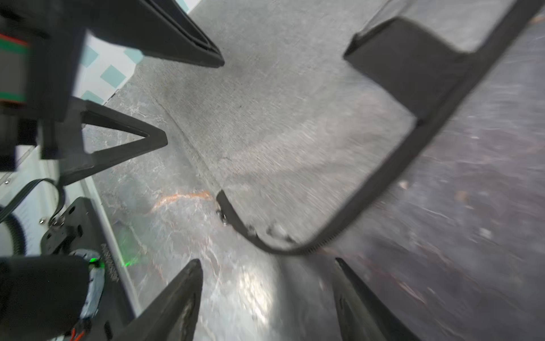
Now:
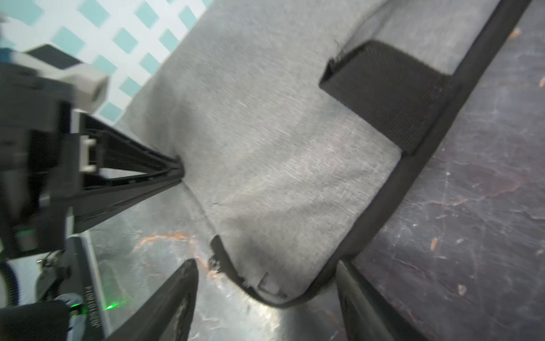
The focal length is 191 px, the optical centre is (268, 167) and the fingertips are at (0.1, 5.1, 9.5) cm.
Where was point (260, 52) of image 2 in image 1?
[284, 27]
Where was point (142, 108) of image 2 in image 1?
[153, 64]
